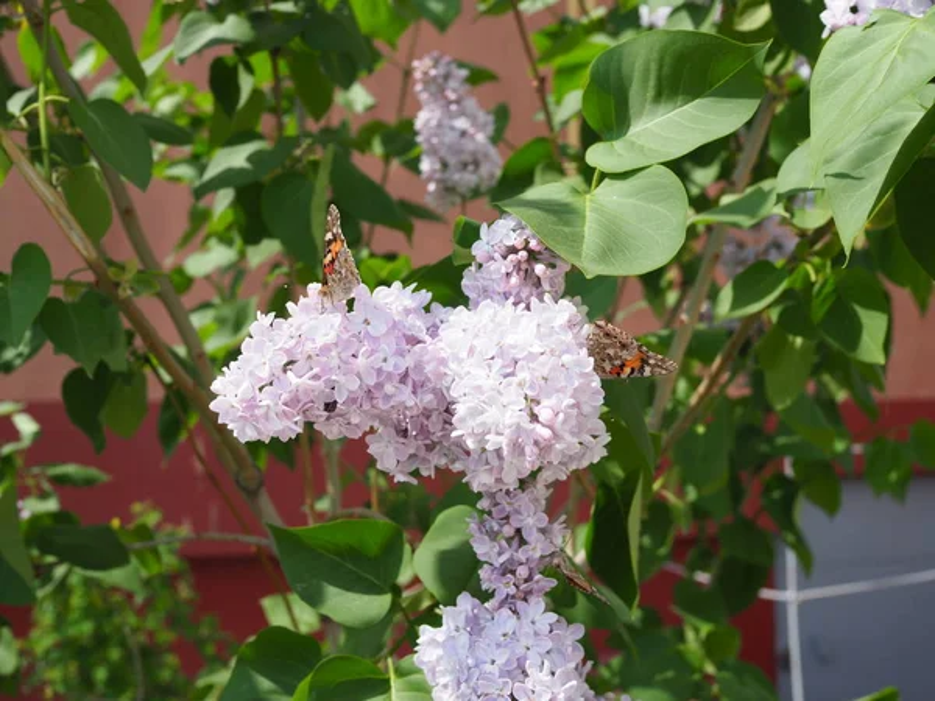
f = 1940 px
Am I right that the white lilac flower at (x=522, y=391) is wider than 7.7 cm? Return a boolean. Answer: false
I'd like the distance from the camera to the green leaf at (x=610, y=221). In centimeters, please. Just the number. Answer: 53.7
